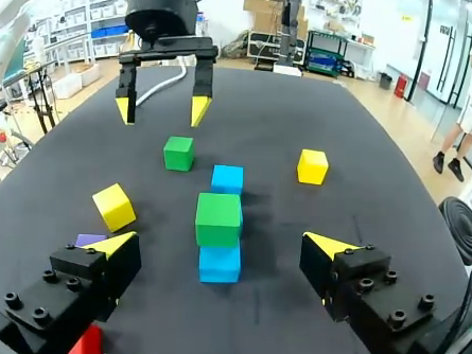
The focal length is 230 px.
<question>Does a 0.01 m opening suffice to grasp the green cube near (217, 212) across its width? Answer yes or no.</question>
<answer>no</answer>
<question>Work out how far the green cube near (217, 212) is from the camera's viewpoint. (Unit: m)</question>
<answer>about 0.152 m</answer>
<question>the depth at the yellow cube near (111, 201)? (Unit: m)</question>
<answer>about 0.184 m</answer>
